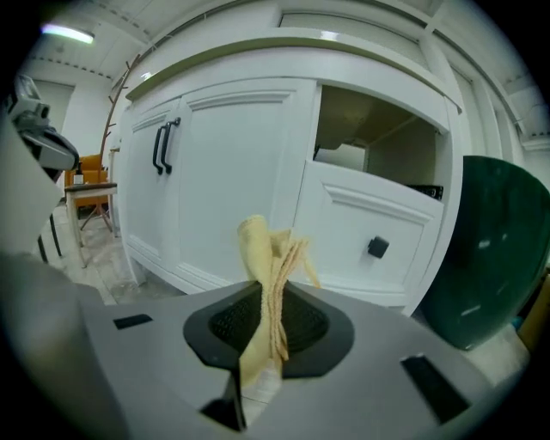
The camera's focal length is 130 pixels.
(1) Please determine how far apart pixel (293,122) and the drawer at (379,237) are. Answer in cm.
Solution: About 22 cm
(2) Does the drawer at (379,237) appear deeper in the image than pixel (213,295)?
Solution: Yes
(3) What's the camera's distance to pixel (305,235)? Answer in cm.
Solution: About 20 cm
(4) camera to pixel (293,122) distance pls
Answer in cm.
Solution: About 17 cm
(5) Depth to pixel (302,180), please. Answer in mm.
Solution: About 189 mm
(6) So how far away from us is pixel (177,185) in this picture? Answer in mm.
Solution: About 233 mm
